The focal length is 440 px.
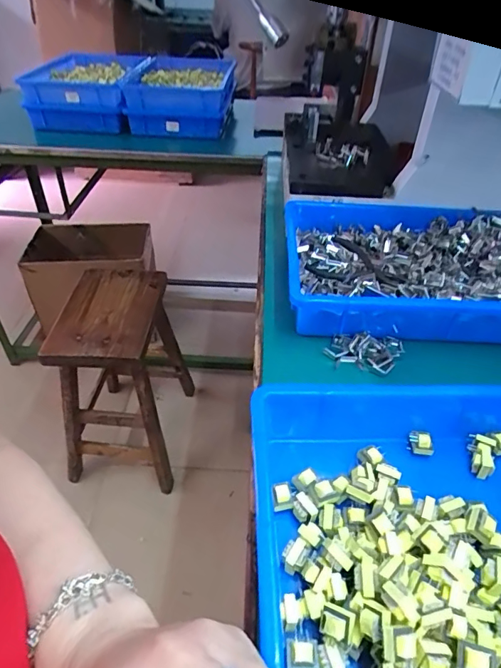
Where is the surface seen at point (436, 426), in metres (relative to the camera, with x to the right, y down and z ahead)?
(0.171, 0.085, 0.408)

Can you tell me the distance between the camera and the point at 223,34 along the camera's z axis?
7.951 ft

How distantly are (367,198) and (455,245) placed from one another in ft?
0.457

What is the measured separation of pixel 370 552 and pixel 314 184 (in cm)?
51.2

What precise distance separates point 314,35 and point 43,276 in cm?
100.4

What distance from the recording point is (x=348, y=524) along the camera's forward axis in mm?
336

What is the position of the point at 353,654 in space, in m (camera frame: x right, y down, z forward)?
(0.064, 0.200, 0.277)

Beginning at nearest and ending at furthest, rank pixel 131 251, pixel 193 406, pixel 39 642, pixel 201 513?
pixel 39 642 → pixel 201 513 → pixel 193 406 → pixel 131 251

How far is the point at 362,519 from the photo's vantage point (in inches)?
13.29

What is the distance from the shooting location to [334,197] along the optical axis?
25.10 inches

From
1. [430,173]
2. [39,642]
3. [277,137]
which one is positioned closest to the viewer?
[39,642]

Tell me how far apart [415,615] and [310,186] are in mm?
547

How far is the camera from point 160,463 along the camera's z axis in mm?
1081

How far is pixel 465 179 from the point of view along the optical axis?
0.683 metres

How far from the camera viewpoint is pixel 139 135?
103.0 cm

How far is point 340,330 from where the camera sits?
0.515 meters

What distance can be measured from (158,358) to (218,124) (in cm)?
62.9

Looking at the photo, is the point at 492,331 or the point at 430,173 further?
the point at 430,173

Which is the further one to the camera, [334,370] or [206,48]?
[206,48]

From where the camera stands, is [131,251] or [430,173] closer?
[430,173]

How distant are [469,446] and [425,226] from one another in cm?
37.0

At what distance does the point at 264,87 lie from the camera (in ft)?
6.914

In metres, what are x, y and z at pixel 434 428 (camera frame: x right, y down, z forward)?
(0.169, 0.087, 0.409)
